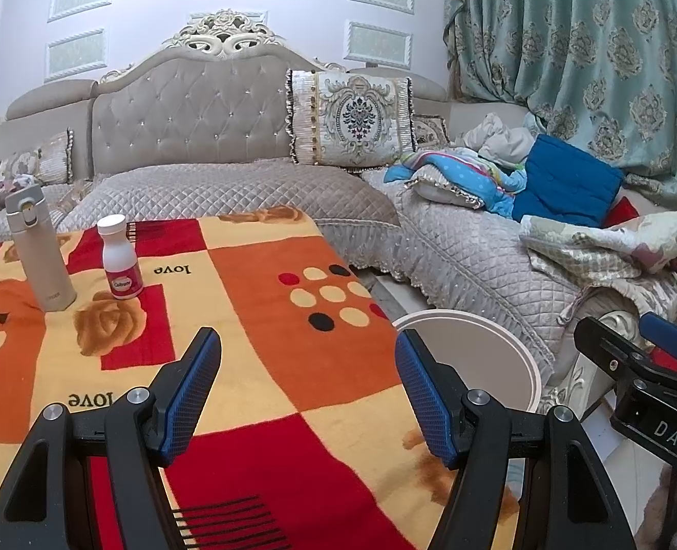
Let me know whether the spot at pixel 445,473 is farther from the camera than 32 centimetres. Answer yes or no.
No
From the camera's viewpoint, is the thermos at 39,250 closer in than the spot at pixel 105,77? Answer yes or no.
Yes
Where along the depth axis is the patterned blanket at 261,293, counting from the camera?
Looks like 40.2 centimetres.
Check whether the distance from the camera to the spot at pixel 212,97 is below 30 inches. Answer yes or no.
No
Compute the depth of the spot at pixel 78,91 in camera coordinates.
Roughly 108.7 centimetres.
